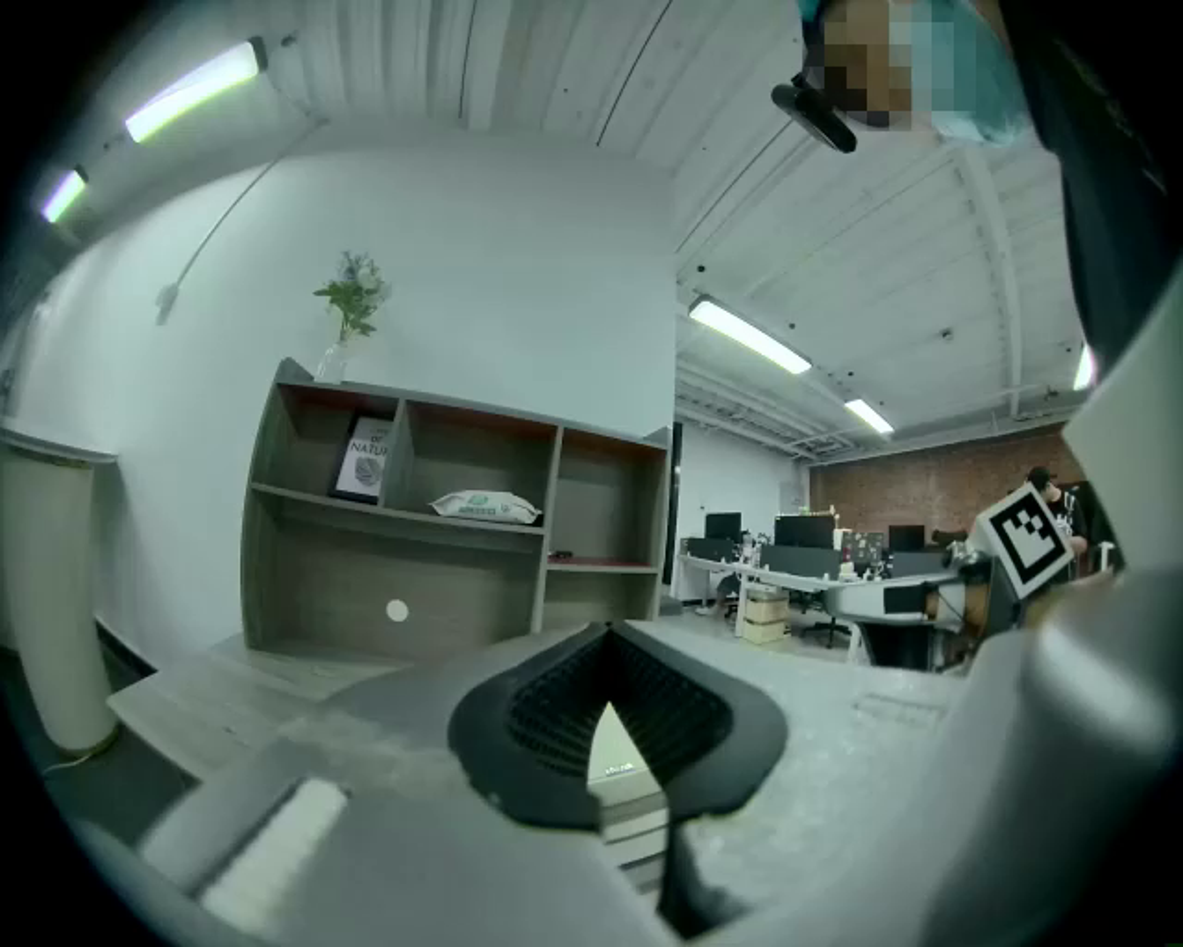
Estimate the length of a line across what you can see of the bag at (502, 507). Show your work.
True size ≈ 20.2 cm
Edge pixels: (435, 500), (540, 511)
Size in pixels = √((540 - 435)² + (511 - 500)²) = 106 px
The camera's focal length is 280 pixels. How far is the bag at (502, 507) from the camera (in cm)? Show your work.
Distance from the camera = focal length × true size / size in pixels = 280 × 20.2 / 106 = 53.4 cm
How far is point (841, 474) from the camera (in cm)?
414.2
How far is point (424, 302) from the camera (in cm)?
59.5
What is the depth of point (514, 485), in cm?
62.7
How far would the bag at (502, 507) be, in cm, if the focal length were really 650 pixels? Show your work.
Distance from the camera = focal length × true size / size in pixels = 650 × 20.2 / 106 = 123.9 cm
